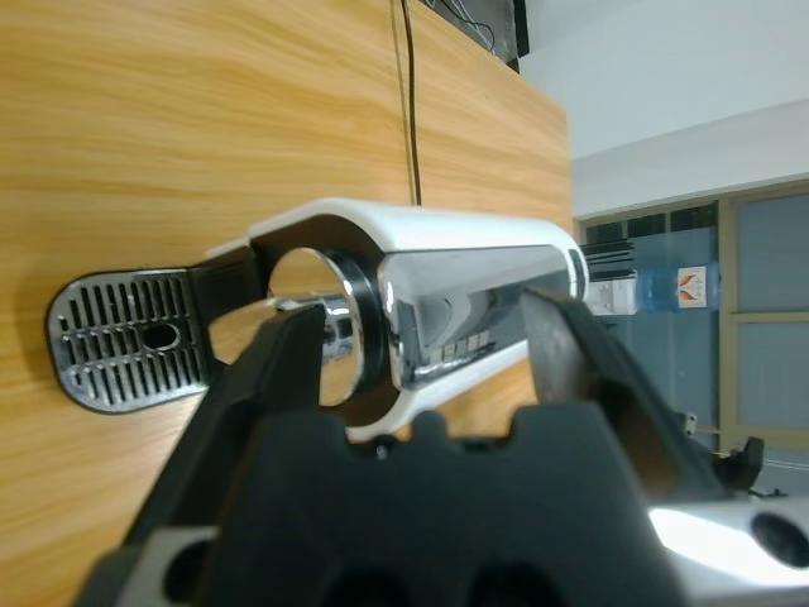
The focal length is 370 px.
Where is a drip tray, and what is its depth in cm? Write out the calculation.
Pixel: (124, 338)
Endpoints: (111, 274), (143, 408)
Span in pixels = √((143 − 111)² + (408 − 274)²) = 138 px
True span ≈ 8.2 cm
Distance = focal length × true span / span in pixels = 370 × 8.2 / 138 = 22.0 cm
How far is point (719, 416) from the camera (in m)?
2.38
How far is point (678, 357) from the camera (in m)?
2.48
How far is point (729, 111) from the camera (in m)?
1.67
